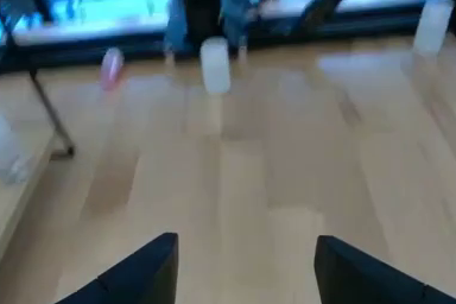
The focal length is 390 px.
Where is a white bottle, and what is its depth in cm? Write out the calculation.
Position in the image: (214, 50)
Edge pixels: (212, 38), (218, 93)
Apparent size = sqrt((218 - 212)^2 + (93 - 38)^2) = 55 px
Actual size: about 6.5 cm
Depth = focal length * actual size / apparent size = 390 * 6.5 / 55 = 46.1 cm
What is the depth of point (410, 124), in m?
0.418
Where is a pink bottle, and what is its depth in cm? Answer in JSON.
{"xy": [113, 56], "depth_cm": 56.2}
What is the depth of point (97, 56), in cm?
58.7
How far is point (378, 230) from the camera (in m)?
0.330
